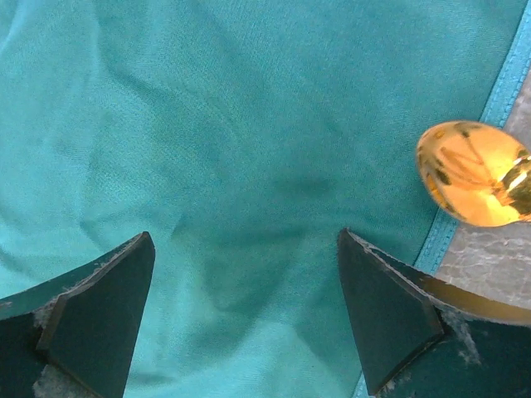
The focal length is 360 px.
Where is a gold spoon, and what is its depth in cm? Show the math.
Position in the image: (481, 177)
Opposite edges: (504, 225), (521, 143)
Span in the image = √((521 - 504)² + (225 - 143)²) = 84 px
Real span ≈ 3.0 cm
Distance from the camera = focal length · real span / span in the image = 360 · 3.0 / 84 = 12.9 cm
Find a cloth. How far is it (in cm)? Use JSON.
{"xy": [210, 123], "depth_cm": 16.4}
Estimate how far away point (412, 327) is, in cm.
8.3
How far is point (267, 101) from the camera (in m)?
0.157
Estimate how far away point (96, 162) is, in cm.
17.8
